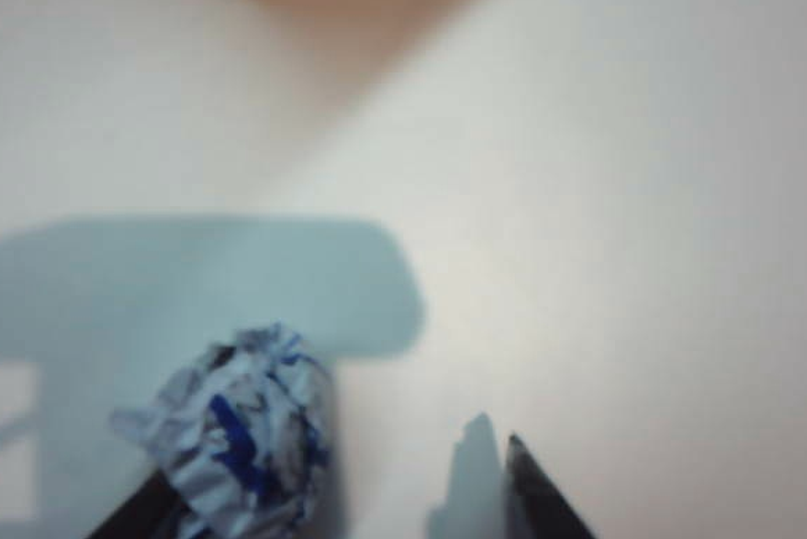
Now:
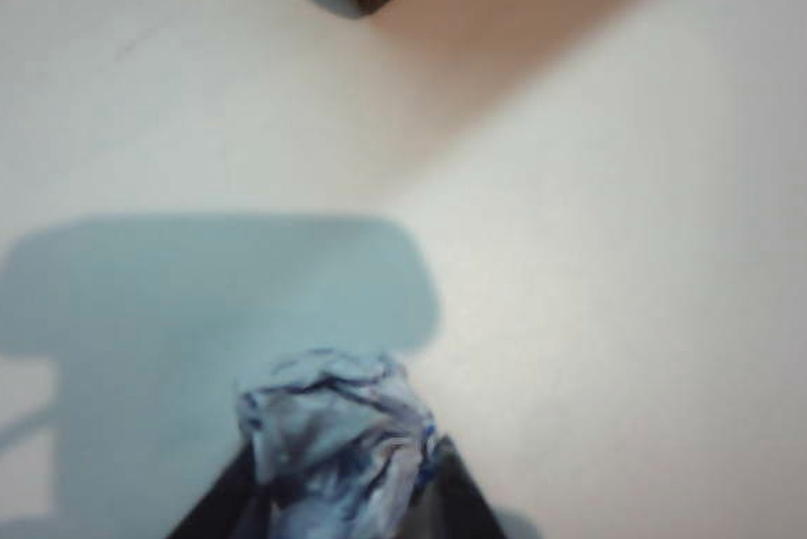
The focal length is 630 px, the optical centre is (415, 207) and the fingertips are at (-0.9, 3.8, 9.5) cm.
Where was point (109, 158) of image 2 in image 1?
[8, 148]
